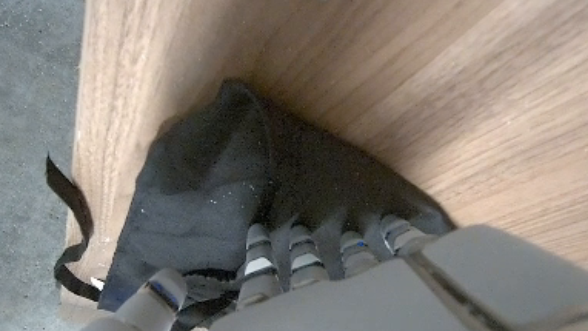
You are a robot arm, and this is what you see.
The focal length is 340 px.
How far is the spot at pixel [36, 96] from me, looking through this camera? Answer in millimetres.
About 874 mm
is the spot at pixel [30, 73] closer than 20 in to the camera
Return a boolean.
False
